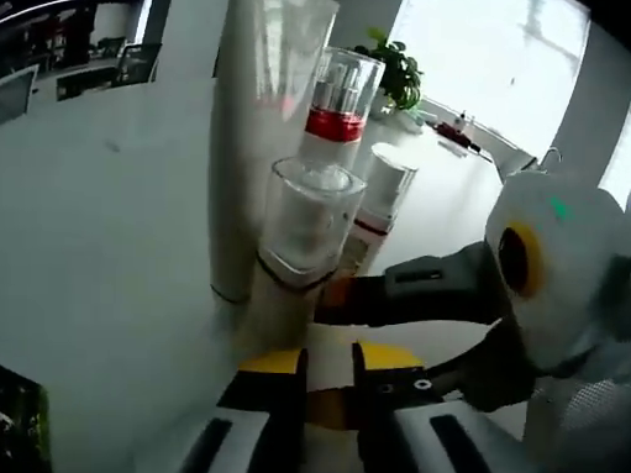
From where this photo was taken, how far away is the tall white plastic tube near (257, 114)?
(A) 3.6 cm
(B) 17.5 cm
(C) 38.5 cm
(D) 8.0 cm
D

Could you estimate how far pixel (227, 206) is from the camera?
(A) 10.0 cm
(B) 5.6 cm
A

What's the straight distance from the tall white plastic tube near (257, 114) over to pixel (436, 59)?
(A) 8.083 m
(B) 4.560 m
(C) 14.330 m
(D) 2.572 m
D

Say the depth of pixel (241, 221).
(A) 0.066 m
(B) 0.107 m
B

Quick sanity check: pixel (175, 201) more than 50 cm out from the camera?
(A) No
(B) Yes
A

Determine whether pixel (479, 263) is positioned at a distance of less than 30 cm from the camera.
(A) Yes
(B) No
A

